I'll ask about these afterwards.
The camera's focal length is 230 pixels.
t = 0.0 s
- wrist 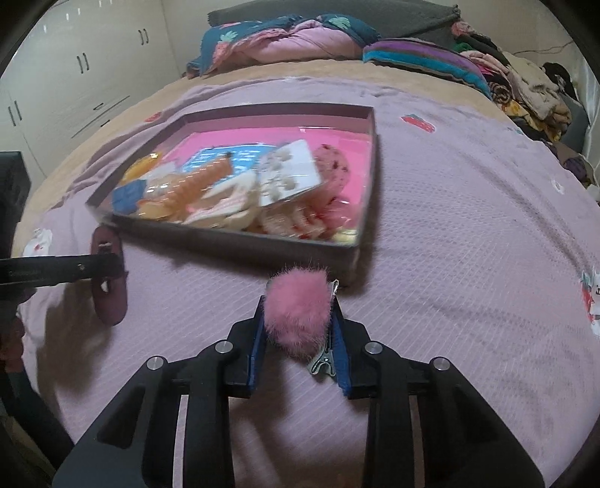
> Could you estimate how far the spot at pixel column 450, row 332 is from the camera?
I'd estimate 0.105 m.
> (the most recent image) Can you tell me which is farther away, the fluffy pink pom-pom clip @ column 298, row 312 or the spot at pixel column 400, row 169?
The spot at pixel column 400, row 169 is the farther one.
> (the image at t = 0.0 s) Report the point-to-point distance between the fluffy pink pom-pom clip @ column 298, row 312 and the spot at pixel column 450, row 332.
Around 0.091 m, point to point.
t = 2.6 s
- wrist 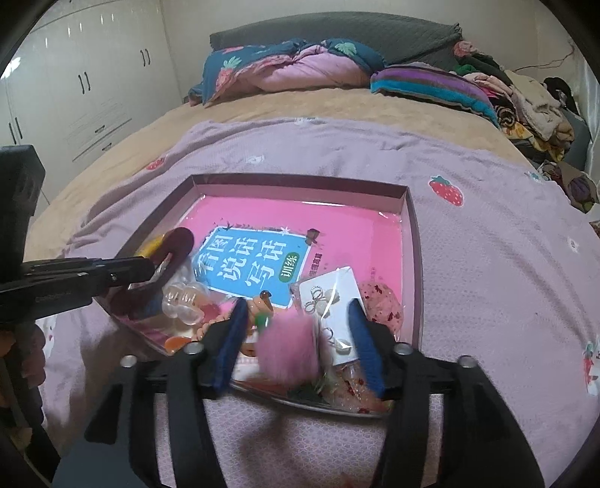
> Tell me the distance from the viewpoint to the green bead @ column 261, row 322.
0.135 m.
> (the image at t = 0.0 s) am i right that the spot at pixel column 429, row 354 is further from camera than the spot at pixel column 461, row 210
no
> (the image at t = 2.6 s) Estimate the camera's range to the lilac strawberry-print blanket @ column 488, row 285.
0.167 m from the camera.
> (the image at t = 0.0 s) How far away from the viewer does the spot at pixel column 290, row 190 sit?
It's roughly 0.135 m from the lens.
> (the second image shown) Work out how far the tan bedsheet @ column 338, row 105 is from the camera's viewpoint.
Around 0.640 m.
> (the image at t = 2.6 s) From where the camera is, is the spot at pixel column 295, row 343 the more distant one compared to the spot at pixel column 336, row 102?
no
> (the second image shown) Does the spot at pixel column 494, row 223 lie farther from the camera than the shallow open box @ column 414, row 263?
yes
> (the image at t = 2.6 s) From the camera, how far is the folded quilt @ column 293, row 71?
Depth: 0.891 m.
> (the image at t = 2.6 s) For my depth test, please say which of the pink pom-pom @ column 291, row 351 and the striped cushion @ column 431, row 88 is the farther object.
The more distant is the striped cushion.
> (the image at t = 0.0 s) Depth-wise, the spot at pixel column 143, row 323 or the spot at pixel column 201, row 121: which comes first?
The spot at pixel column 143, row 323 is closer to the camera.
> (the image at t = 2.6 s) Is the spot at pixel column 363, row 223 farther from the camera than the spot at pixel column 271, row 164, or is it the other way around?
The spot at pixel column 271, row 164 is deeper.
